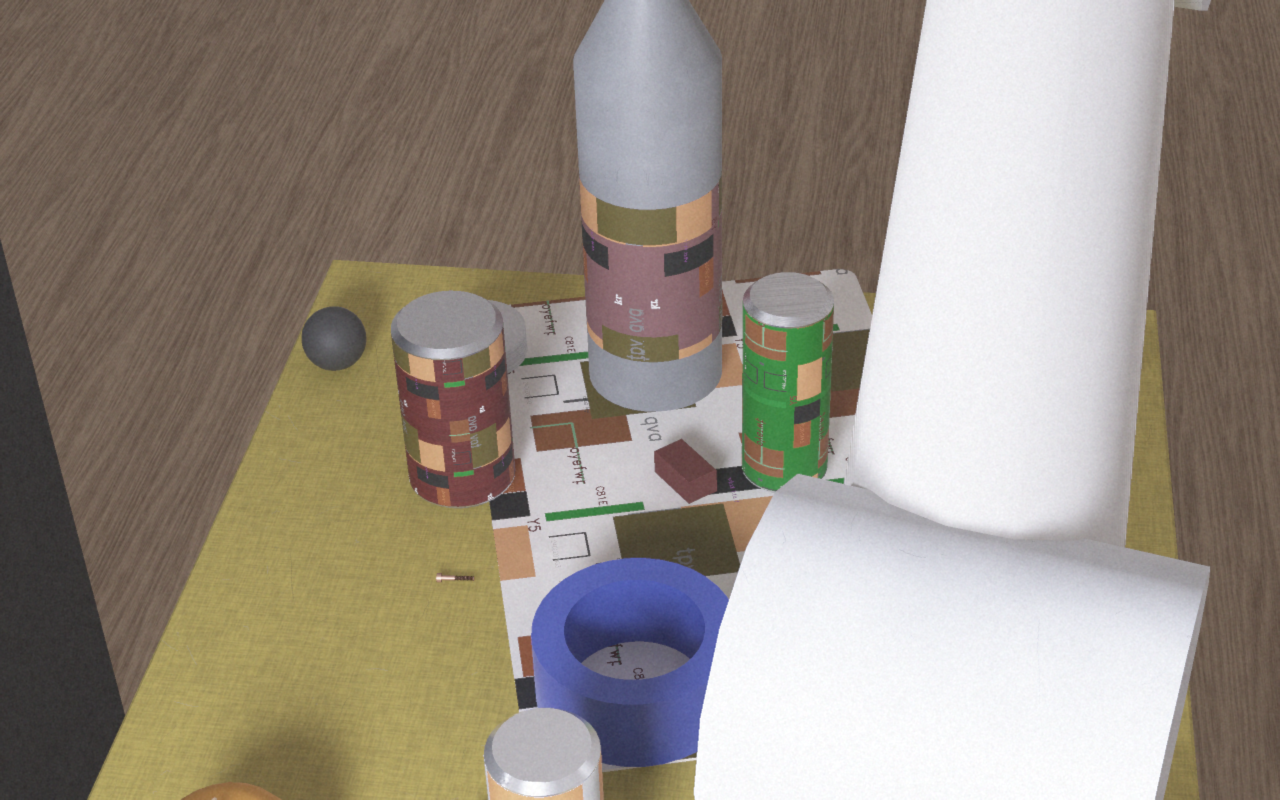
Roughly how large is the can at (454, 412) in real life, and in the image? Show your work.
Physical span ≈ 13.3 cm
Edge pixels: (444, 291), (462, 507)
Span in the image = √((462 − 444)² + (507 − 291)²) = 217 px
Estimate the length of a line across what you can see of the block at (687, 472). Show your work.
Physical span ≈ 4.1 cm
Edge pixels: (661, 448), (709, 493)
Span in the image = √((709 − 661)² + (493 − 448)²) = 66 px
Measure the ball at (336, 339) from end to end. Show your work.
Physical span ≈ 4.2 cm
Edge pixels: (305, 324), (362, 352)
Span in the image = √((362 − 305)² + (352 − 324)²) = 64 px
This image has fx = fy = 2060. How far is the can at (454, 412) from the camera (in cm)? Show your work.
Distance from the camera = focal length × physical span / span in the image = 2060 × 13.3 / 217 = 126.3 cm
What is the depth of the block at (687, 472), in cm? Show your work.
Distance from the camera = focal length × physical span / span in the image = 2060 × 4.1 / 66 = 128.0 cm
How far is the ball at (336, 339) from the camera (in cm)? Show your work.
Distance from the camera = focal length × physical span / span in the image = 2060 × 4.2 / 64 = 135.2 cm
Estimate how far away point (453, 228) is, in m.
3.221
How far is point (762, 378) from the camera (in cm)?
120.9
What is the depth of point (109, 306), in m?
3.079
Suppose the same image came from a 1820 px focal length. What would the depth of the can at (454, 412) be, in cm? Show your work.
Distance from the camera = focal length × physical span / span in the image = 1820 × 13.3 / 217 = 111.5 cm
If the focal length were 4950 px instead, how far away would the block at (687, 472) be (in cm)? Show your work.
Distance from the camera = focal length × physical span / span in the image = 4950 × 4.1 / 66 = 307.5 cm
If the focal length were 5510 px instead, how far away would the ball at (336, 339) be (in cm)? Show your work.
Distance from the camera = focal length × physical span / span in the image = 5510 × 4.2 / 64 = 361.6 cm
